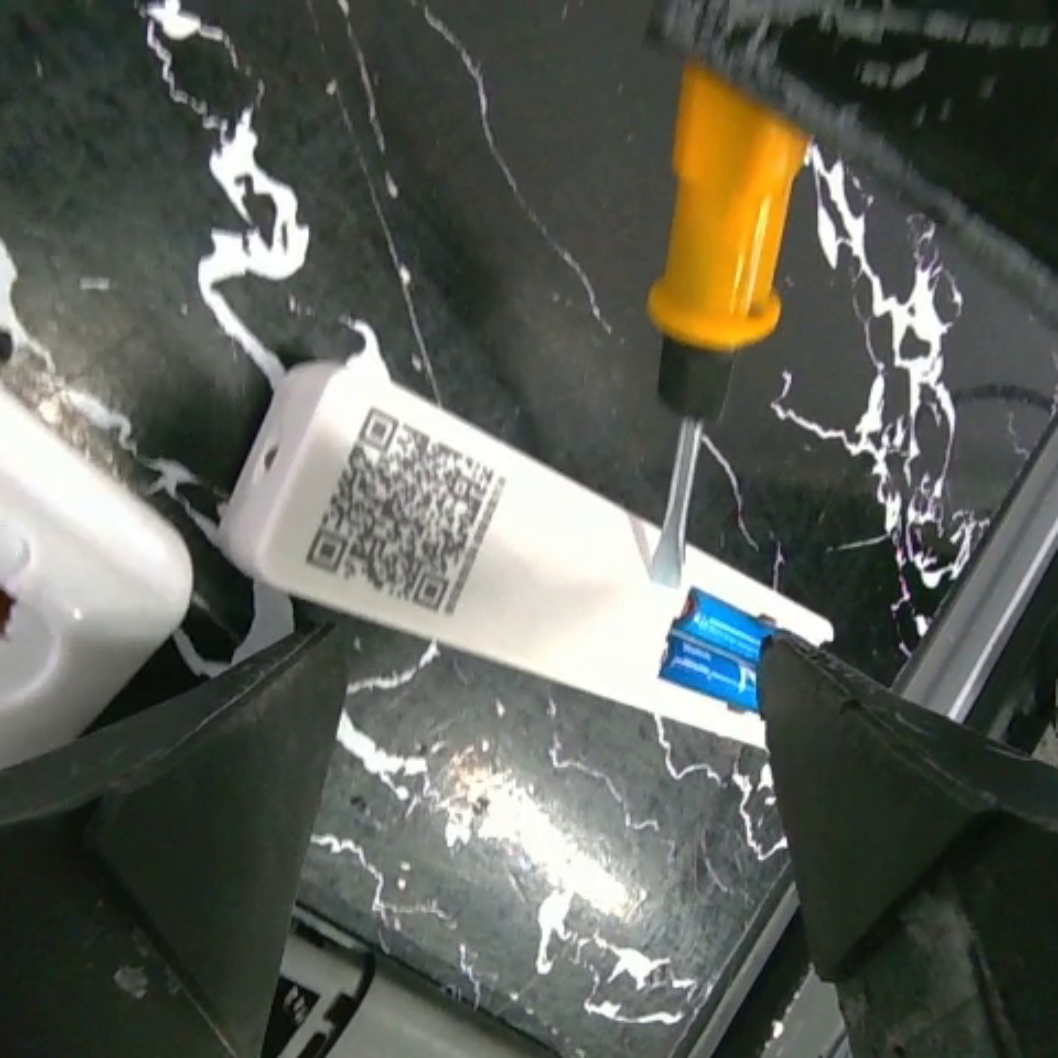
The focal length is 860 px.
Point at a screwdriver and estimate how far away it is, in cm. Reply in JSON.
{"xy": [737, 159], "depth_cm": 10.6}
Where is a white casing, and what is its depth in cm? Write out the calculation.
Position in the image: (560, 605)
Opposite edges: (487, 658), (569, 480)
Size in pixels = sqrt((569 - 487)^2 + (658 - 480)^2) = 196 px
Physical size: about 3.5 cm
Depth = focal length * physical size / size in pixels = 860 * 3.5 / 196 = 15.4 cm
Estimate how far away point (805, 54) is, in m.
0.09
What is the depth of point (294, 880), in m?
0.12
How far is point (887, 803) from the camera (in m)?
0.09
